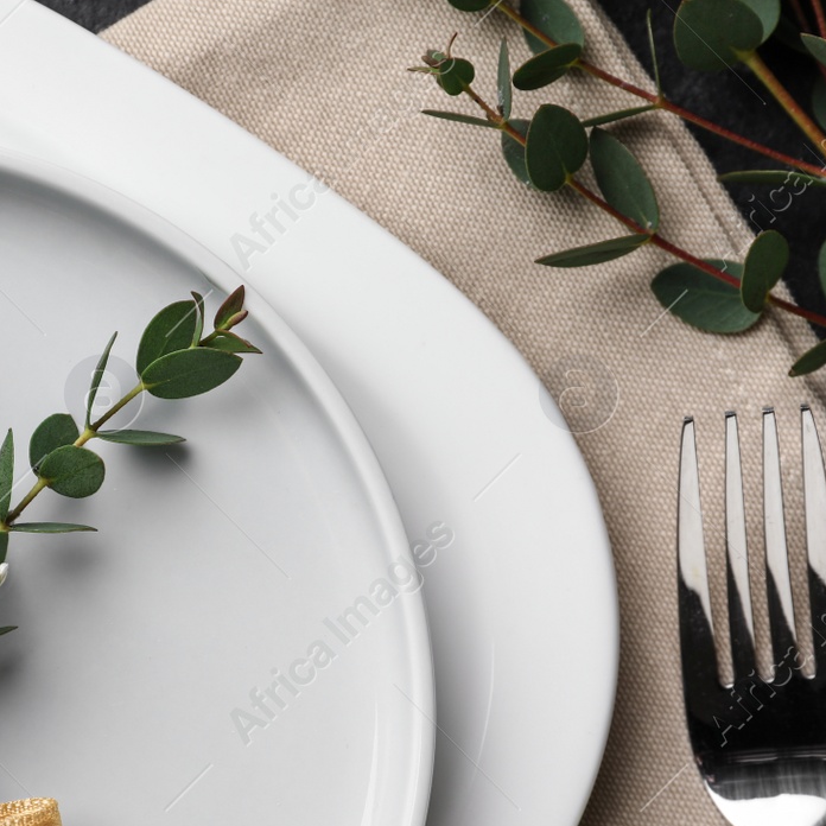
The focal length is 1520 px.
Sanity check: how long is the eucalyptus leaf at pixel (x=593, y=252) really? Use m.
0.017 m
Please work out how wide the fork tine at pixel (x=693, y=591) is. Use m.
0.005 m
Compute the real length of the fork tine at pixel (x=693, y=591). Use m.
0.044 m
